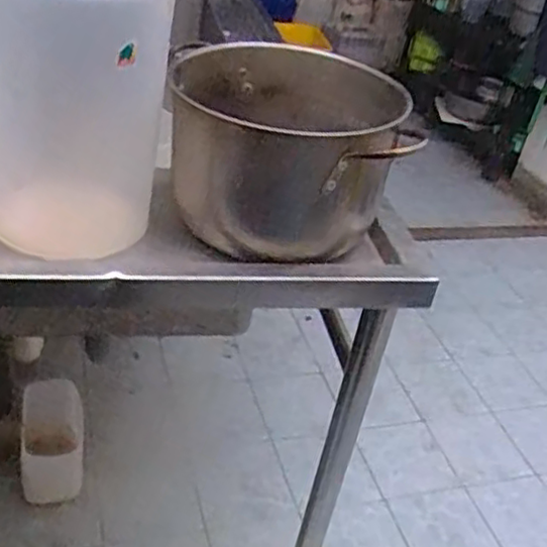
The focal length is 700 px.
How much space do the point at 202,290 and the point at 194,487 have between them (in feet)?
3.144

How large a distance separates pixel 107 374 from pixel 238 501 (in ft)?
1.458

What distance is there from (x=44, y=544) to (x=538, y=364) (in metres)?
1.356

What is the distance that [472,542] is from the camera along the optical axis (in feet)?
4.906

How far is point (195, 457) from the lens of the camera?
1589 mm

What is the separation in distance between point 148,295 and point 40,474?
0.884m

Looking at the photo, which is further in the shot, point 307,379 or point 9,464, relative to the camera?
point 307,379

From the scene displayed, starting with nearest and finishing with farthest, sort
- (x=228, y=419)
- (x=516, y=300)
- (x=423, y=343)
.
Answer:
(x=228, y=419) < (x=423, y=343) < (x=516, y=300)

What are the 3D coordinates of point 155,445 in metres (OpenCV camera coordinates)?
(-0.266, 0.387, 1.598)

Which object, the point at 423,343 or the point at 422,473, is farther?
the point at 423,343

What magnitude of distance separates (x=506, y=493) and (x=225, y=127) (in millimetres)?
1284

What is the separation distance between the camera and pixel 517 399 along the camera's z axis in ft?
6.123

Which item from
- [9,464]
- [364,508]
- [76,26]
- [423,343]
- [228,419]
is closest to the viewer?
[76,26]

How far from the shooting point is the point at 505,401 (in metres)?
1.852

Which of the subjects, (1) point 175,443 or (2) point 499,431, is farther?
(2) point 499,431

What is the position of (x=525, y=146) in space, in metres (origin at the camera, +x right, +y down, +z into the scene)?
(0.955, -0.481, 2.637)

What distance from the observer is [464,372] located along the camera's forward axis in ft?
6.244

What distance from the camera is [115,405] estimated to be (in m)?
1.647

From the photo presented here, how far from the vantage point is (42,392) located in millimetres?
1451

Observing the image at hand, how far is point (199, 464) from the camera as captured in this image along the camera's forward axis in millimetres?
1576

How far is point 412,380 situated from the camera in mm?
1838

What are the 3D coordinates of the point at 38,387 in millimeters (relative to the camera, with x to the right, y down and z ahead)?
(-481, 232, 1443)

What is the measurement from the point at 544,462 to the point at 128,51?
4.905 ft
